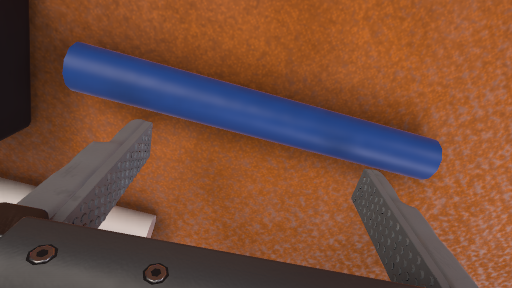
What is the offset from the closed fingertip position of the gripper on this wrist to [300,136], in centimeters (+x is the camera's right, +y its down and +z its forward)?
(2.5, -1.4, 1.5)

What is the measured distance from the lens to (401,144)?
0.17 metres

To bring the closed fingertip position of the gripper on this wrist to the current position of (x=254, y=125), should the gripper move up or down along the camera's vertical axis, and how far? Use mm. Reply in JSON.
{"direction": "up", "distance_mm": 20}

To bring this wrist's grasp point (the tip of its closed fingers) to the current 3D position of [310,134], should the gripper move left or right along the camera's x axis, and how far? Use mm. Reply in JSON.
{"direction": "right", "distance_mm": 30}

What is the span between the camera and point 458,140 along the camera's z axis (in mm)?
198

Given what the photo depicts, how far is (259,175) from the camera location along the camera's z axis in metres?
0.21

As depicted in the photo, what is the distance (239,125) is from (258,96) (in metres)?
0.02

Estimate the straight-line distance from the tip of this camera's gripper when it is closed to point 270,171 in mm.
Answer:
59

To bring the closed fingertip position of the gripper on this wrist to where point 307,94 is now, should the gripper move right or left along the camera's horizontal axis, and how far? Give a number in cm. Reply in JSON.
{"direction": "right", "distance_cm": 3.2}

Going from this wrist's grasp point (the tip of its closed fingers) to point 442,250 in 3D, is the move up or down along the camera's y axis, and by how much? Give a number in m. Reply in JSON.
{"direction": "down", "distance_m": 0.029}

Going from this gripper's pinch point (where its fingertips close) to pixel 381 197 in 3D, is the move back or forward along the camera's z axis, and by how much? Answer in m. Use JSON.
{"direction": "back", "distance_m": 0.021}

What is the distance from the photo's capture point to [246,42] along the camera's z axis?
172mm

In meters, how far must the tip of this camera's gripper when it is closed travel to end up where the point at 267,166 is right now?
0.06

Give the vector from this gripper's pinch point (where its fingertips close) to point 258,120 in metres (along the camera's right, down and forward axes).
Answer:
(0.000, -0.023, 0.011)

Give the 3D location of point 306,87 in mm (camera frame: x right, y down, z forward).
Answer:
(32, -36, 183)

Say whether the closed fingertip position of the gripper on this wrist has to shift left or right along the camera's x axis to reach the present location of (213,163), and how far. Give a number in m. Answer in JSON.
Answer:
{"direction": "left", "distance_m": 0.031}

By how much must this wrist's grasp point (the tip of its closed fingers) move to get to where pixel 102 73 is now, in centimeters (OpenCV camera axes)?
(-8.2, -4.7, 0.1)

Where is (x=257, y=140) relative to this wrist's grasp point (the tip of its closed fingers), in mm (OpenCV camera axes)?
(0, -12, 47)

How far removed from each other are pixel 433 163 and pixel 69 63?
0.21 metres

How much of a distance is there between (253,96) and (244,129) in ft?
0.06
